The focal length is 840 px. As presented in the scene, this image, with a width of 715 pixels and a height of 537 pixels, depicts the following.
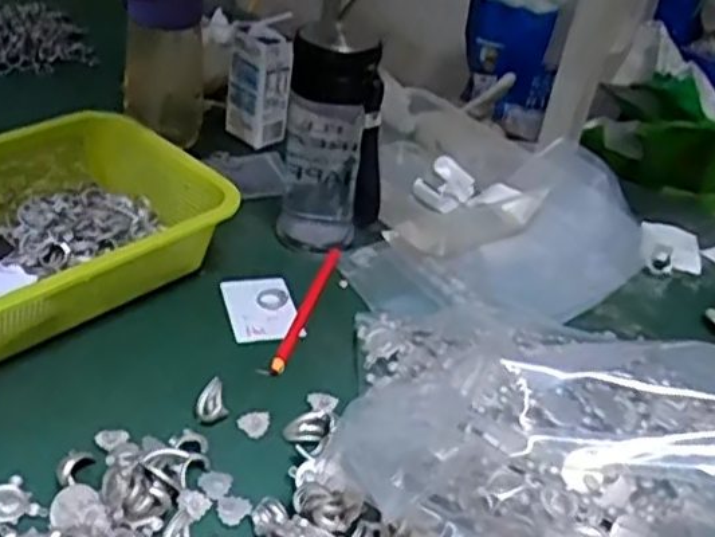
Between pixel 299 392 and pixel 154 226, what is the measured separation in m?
0.204

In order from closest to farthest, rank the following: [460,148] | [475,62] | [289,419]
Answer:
[289,419] < [460,148] < [475,62]

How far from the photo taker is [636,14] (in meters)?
0.833

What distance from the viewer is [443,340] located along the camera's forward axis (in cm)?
61.9

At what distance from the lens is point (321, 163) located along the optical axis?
2.505 ft

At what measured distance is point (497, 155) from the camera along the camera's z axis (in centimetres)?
81.1

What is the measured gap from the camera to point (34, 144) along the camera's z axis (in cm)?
77.3

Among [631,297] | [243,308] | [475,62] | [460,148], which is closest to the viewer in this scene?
[243,308]

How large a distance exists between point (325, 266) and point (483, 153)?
21.8 centimetres

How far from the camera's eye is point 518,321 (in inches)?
25.81

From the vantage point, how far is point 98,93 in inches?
38.57

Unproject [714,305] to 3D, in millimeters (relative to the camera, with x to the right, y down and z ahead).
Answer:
(298, 31, 722)

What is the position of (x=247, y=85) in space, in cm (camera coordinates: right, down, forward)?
(-11.2, -18.6, 85.0)

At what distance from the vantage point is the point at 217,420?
53.8 cm

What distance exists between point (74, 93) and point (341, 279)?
470 mm

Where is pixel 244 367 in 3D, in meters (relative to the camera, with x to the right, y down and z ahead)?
(-0.080, 0.070, 0.593)

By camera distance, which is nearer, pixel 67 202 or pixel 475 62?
pixel 67 202

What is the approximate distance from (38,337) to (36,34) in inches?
22.08

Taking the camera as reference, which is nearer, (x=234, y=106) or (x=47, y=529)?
(x=47, y=529)

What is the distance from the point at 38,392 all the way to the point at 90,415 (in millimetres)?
48

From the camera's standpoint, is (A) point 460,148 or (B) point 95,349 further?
(A) point 460,148

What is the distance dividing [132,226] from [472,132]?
35.1 cm

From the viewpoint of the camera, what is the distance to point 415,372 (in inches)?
23.01
